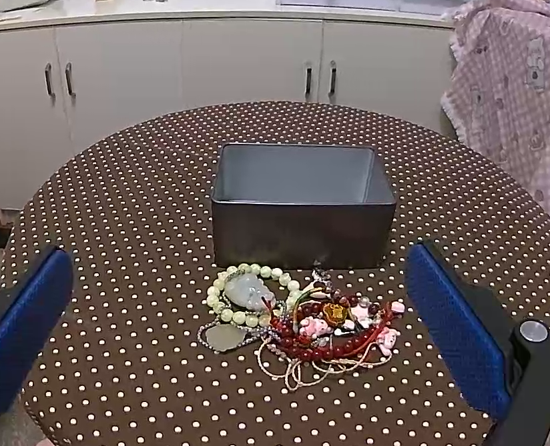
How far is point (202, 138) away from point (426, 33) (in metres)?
0.830

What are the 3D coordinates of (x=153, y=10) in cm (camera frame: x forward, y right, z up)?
(96.7, -32.6, 56.4)

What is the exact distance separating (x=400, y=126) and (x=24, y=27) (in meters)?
1.022

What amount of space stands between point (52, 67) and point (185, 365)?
1059 mm

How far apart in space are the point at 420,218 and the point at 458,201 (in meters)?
0.059

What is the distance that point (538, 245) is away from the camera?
35.4 cm

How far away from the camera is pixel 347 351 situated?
26.7 centimetres

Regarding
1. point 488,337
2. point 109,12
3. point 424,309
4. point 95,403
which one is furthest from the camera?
point 109,12

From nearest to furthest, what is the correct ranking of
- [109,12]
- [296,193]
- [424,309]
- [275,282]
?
[424,309]
[275,282]
[296,193]
[109,12]

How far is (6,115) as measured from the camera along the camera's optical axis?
3.478ft

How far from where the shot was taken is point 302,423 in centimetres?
23.2

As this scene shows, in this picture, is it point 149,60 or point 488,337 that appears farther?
point 149,60

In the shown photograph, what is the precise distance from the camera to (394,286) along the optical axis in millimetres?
326

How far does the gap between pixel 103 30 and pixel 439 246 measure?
3.244 feet

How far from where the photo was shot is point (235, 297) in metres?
0.299

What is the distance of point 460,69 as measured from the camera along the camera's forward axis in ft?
3.441

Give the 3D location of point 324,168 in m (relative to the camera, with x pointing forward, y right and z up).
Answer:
(0.382, 0.046, 0.050)

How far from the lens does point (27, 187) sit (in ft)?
4.070

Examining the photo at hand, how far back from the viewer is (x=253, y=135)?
52.6 cm

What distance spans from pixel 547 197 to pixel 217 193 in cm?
78.1

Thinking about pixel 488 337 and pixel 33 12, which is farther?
pixel 33 12

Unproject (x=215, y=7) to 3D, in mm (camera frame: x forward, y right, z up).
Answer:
(1003, -158, 583)

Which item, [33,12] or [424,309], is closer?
[424,309]
